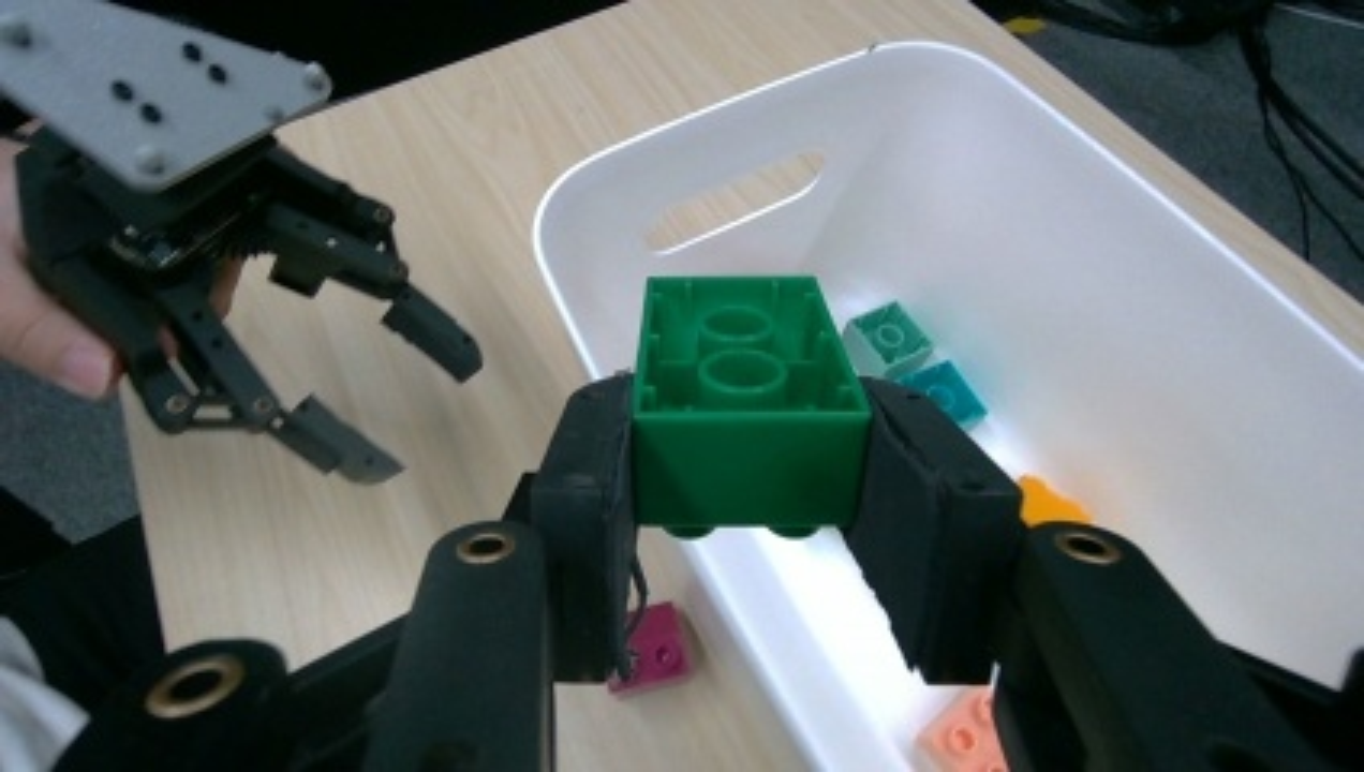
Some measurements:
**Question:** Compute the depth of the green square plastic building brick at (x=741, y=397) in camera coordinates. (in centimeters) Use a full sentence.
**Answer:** The green square plastic building brick at (x=741, y=397) appears at a camera distance of 9 cm.

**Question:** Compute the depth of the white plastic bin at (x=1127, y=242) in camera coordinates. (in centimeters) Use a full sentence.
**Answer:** The white plastic bin at (x=1127, y=242) appears at a camera distance of 23 cm.

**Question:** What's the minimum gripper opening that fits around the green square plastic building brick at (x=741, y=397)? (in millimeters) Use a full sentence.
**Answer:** To grasp the green square plastic building brick at (x=741, y=397), the gripper must open about 30 mm.

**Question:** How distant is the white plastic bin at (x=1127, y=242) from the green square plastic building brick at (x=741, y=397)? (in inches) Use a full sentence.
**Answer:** As the crow flies, the green square plastic building brick at (x=741, y=397) to the white plastic bin at (x=1127, y=242) is 8 in.

